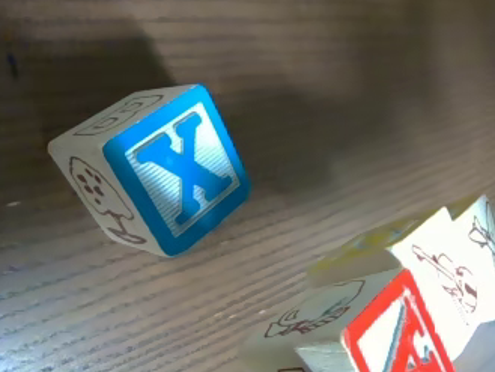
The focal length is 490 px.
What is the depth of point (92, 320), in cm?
13.1
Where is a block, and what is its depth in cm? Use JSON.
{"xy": [148, 158], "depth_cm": 10.4}
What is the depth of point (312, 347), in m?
0.092
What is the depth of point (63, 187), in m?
0.121
